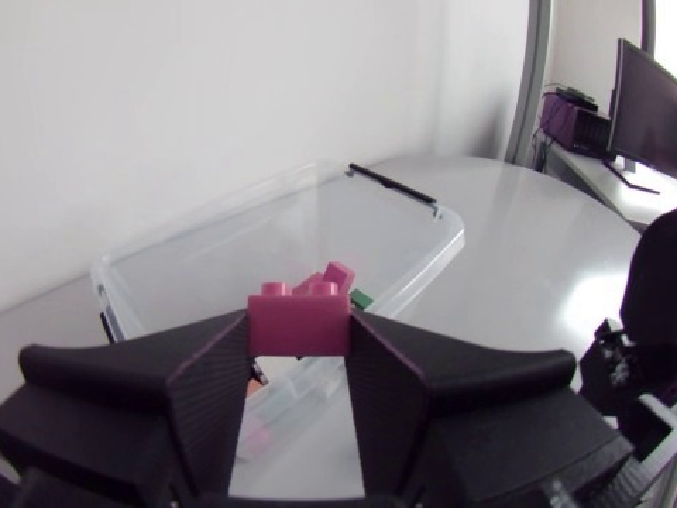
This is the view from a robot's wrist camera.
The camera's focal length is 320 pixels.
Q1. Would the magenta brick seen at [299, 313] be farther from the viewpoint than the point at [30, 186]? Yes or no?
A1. No

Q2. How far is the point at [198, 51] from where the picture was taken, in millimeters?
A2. 375 millimeters

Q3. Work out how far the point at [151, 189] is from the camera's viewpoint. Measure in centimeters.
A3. 44.8 centimeters

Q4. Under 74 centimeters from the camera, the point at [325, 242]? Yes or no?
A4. Yes

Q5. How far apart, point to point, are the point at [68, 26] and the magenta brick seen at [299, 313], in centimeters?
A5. 47.2 centimeters

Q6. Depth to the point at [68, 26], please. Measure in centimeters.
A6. 21.9 centimeters

